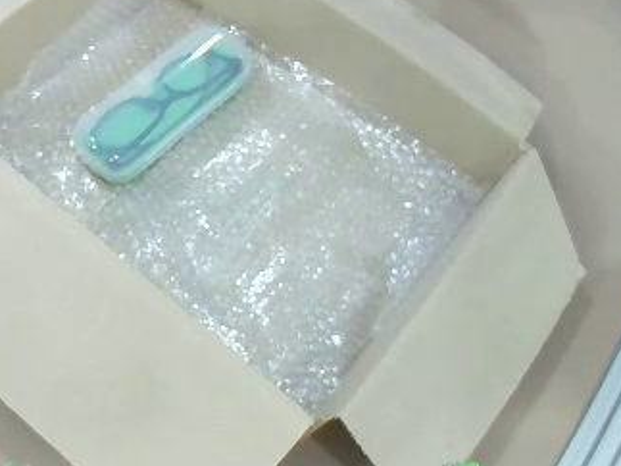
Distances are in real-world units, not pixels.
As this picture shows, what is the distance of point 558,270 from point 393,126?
17.5 cm

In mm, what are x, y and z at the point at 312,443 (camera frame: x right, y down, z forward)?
(3, 147, 475)

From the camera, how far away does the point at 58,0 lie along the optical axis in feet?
1.673

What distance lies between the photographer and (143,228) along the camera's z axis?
50.3cm

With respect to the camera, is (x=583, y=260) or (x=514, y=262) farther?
(x=583, y=260)

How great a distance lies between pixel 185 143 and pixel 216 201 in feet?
0.186

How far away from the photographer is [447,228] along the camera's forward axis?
551 mm

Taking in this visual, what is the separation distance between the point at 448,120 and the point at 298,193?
12.9 cm

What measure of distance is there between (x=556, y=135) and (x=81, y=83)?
1.410 ft

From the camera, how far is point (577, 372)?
0.537 meters

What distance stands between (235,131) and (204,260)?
0.381 ft

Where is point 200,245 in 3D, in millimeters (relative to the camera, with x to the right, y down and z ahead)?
(-80, 9, 507)

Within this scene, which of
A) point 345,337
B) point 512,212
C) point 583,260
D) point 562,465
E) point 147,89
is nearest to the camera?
point 512,212

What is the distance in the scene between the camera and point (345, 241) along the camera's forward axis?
53.2cm

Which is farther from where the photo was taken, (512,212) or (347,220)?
(347,220)

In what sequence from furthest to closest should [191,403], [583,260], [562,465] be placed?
[562,465] → [583,260] → [191,403]

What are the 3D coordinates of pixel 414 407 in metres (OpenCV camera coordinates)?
(0.064, 0.104, 0.411)

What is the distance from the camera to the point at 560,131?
2.080ft

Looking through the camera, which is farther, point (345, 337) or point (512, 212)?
point (345, 337)

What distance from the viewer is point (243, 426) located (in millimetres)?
387

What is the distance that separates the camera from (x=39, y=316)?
41.0 centimetres

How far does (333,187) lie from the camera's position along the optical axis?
1.806 feet

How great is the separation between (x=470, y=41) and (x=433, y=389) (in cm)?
38.0
